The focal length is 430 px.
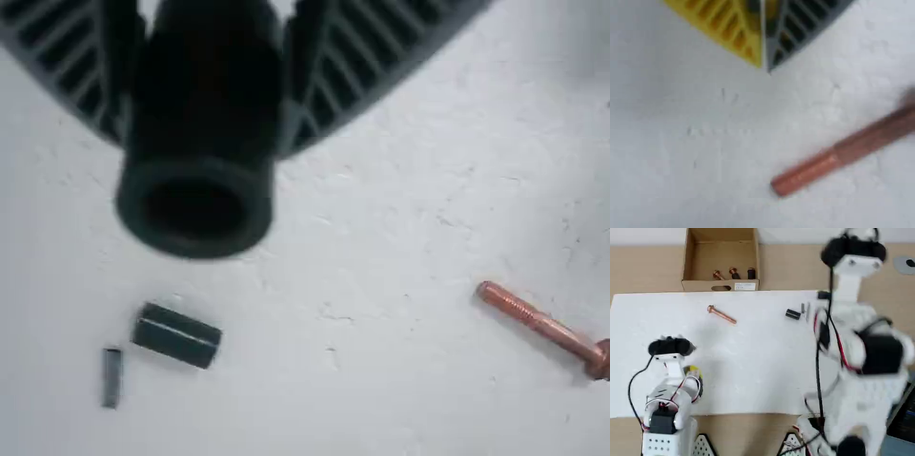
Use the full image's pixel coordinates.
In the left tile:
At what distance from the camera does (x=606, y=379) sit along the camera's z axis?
10.81 inches

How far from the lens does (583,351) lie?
27.6 centimetres

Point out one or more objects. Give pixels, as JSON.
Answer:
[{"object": "black sleeve", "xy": [194, 204]}]
